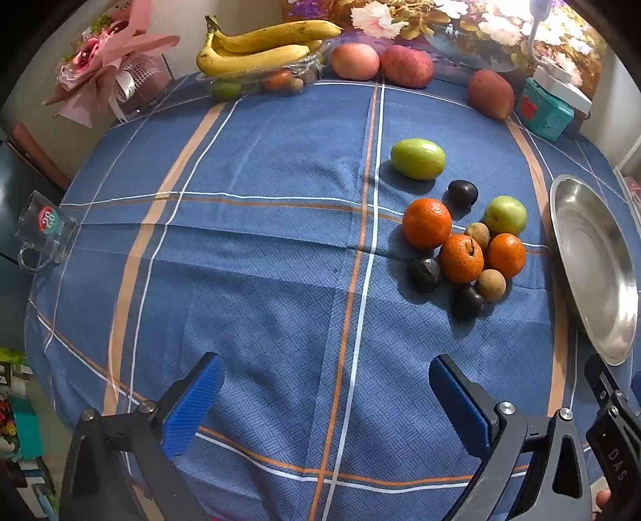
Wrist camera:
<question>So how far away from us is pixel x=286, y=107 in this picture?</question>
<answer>250 millimetres</answer>
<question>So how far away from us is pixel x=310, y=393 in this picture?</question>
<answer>155 millimetres</answer>
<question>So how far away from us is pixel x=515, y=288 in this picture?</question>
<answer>165 millimetres</answer>
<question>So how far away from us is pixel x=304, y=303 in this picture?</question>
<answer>175 millimetres</answer>
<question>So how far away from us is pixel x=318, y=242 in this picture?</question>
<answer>188 millimetres</answer>
